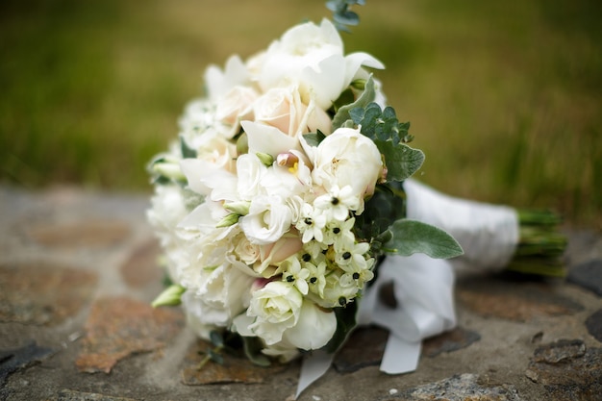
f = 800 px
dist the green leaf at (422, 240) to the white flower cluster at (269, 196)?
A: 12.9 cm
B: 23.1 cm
A
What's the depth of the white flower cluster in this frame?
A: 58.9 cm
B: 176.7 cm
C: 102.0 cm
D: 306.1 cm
A
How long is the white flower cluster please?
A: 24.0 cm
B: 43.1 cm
A
